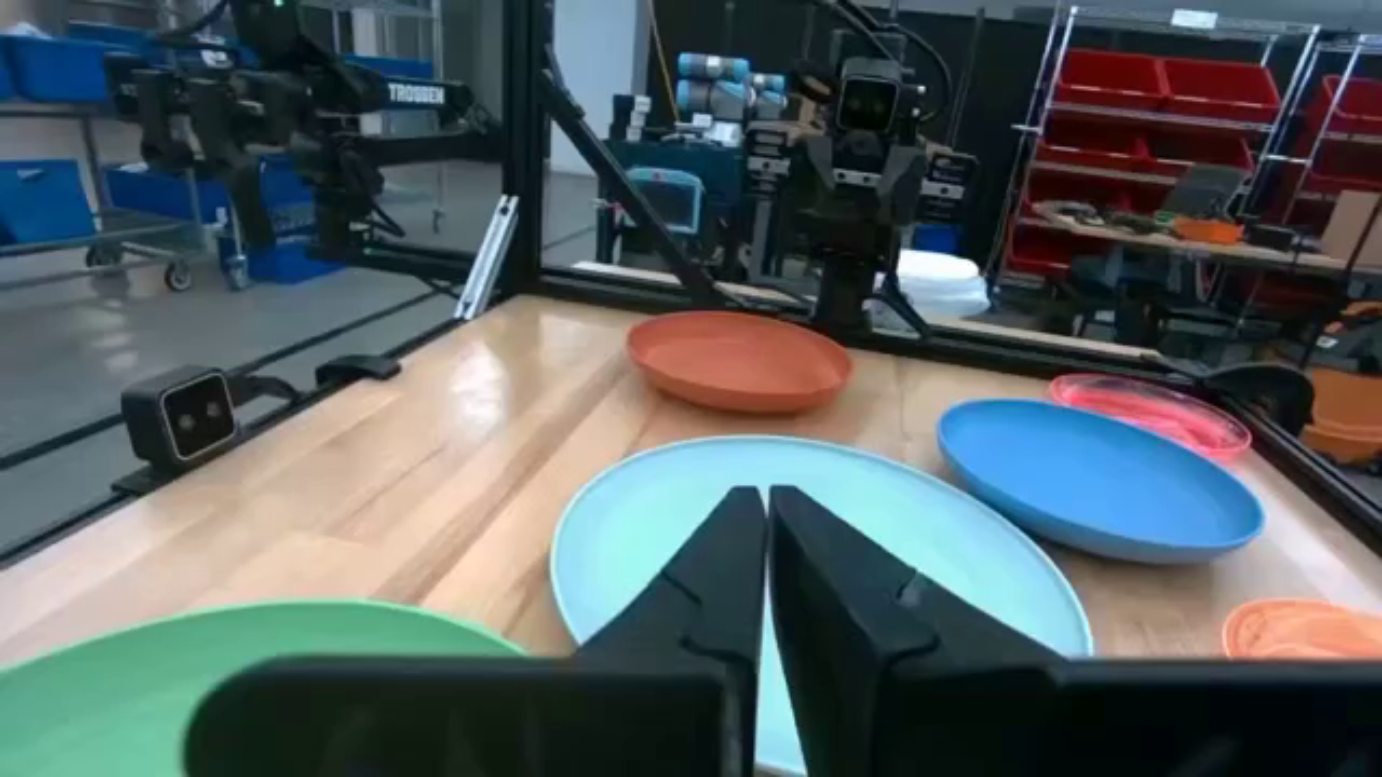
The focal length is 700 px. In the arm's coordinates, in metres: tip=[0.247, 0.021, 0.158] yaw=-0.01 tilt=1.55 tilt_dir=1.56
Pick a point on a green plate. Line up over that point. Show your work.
Green plate: at (98, 700)
Where the gripper would land: below the image
Error right in the image: about -0.197 m
Error up in the image: about 0.083 m
Image right, in the arm's axes = (cos(yaw), sin(yaw)) = (cos(-0.01), sin(-0.01)) = (1.000, -0.010)
Image up, in the arm's axes = (-sin(yaw), cos(yaw)) = (0.010, 1.000)
Move = error right * image right + error up * image up = -0.197 * (1.000, -0.010) + 0.083 * (0.010, 1.000) = (-0.196, 0.085) m
Goal = tip + move = (0.247, 0.021) + (-0.196, 0.085) = (0.051, 0.106) m
Distance to move = sqrt((-0.196)^2 + 0.085^2) = 0.214 m
Lined up before moving (within 0.02 m)? 0.214 >= 0.02, so no
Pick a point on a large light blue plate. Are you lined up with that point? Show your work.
Large light blue plate: at (640, 508)
Where the gripper would land: below the image
Error right in the image: about -0.025 m
Error up in the image: about 0.248 m
Image right, in the arm's axes = (cos(yaw), sin(yaw)) = (cos(-0.01), sin(-0.01)) = (1.000, -0.010)
Image up, in the arm's axes = (-sin(yaw), cos(yaw)) = (0.010, 1.000)
Move = error right * image right + error up * image up = -0.025 * (1.000, -0.010) + 0.248 * (0.010, 1.000) = (-0.023, 0.248) m
Goal = tip + move = (0.247, 0.021) + (-0.023, 0.248) = (0.224, 0.269) m
Distance to move = sqrt((-0.023)^2 + 0.248^2) = 0.249 m
Lined up (within 0.02 m)? 0.249 >= 0.02, so no
